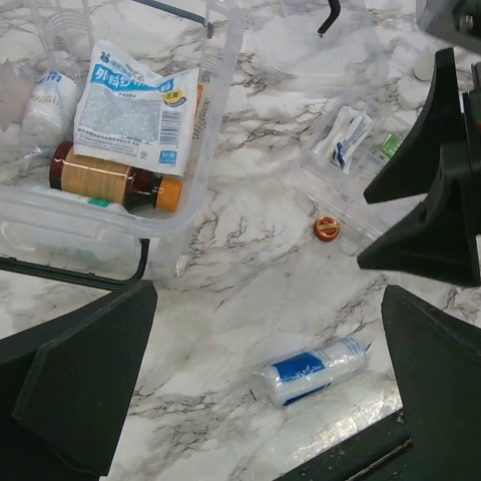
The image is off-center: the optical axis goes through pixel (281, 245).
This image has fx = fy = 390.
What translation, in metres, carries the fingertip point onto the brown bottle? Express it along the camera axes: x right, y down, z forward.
[-0.141, -0.072, 0.159]
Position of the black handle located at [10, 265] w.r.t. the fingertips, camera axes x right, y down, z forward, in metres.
[-0.161, -0.007, 0.091]
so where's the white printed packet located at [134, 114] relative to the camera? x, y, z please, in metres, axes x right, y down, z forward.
[-0.122, -0.108, 0.324]
